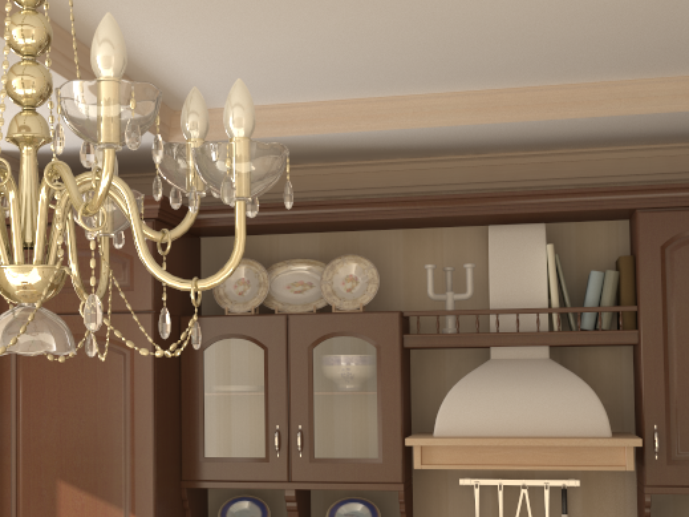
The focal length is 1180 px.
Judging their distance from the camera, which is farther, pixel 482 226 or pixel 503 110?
pixel 482 226

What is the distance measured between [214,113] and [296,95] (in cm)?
33

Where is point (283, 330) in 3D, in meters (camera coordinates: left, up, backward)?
(0.22, -0.26, -4.21)

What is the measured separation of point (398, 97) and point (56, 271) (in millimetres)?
2859

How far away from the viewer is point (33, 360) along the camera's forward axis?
159 inches

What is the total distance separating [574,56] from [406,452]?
152 cm

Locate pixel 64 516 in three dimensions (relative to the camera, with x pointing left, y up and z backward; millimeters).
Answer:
(968, -891, -3972)

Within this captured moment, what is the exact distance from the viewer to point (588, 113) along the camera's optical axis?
12.6ft

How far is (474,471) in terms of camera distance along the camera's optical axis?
4.36m

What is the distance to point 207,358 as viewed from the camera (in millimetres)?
4257

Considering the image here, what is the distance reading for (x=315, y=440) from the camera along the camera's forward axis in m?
4.17

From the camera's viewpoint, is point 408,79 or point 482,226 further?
point 482,226

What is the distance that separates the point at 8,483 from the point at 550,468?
1.85 metres

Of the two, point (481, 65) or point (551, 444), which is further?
point (551, 444)

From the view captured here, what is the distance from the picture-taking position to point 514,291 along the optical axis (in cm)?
423

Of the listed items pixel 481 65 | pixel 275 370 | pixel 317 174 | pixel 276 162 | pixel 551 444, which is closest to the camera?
pixel 276 162

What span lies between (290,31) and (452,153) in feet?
4.50

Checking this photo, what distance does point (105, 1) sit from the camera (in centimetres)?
285

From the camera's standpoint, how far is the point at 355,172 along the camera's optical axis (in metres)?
4.52

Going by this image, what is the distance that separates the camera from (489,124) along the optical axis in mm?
3910

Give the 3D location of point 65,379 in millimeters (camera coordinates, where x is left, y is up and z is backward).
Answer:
(969, -419, -4016)

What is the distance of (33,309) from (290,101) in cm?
280

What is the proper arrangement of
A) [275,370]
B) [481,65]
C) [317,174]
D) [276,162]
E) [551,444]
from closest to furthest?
[276,162] → [481,65] → [551,444] → [275,370] → [317,174]
